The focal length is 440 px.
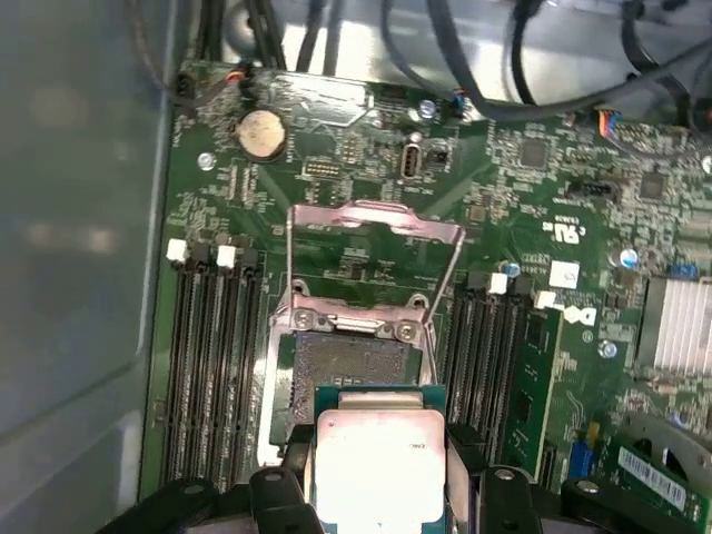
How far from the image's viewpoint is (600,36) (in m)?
0.213

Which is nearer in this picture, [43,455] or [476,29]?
[43,455]

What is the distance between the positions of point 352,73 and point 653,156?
14.7 centimetres

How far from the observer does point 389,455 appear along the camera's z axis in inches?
5.75

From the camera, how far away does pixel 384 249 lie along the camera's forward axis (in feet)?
0.665

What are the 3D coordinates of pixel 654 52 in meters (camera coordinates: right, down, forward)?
(0.148, -0.109, 0.215)

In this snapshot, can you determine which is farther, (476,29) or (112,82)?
(476,29)

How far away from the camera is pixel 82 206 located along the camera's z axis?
0.456 ft

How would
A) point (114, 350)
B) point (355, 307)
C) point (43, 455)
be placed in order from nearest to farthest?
point (43, 455), point (114, 350), point (355, 307)

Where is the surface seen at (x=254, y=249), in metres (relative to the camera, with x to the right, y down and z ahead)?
(-0.041, -0.010, 0.182)

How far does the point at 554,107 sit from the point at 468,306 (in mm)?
96

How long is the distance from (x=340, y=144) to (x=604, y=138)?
0.122m

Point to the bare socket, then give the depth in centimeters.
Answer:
[347, 368], 20.2 centimeters

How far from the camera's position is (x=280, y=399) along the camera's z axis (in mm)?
203

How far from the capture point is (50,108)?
118 millimetres

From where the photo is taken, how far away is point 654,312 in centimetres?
20.2

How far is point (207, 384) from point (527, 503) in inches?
5.91

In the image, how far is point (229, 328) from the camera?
0.200 meters

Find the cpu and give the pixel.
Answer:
(378,458)
